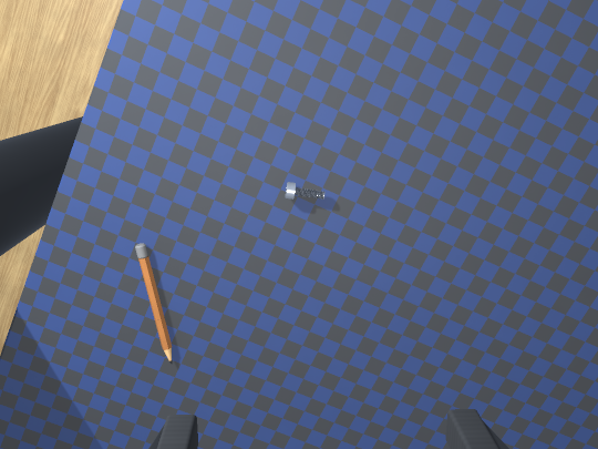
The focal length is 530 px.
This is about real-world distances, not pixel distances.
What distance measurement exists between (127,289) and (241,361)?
4.00 inches

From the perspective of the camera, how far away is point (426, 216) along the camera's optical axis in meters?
0.37

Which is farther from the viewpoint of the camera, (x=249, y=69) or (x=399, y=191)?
(x=399, y=191)

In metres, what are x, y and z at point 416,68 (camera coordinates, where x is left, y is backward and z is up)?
(-0.077, -0.342, 0.102)

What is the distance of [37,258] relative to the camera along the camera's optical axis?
37.4 centimetres

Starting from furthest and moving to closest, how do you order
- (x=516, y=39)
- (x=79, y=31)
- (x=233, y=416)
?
(x=79, y=31) → (x=233, y=416) → (x=516, y=39)

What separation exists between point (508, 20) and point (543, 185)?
11.4cm

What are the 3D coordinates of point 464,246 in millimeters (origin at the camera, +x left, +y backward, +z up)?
(-119, -381, -16)

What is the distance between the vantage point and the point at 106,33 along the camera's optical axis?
90.0 centimetres

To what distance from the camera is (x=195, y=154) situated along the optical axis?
35.5 cm

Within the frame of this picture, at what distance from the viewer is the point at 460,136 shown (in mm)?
357

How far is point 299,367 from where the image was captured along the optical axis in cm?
40.7

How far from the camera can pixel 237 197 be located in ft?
1.20

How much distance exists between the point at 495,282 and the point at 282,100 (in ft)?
0.67

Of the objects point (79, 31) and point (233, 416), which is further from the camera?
point (79, 31)

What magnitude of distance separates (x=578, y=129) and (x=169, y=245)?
293 mm

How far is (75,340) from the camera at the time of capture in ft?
1.29
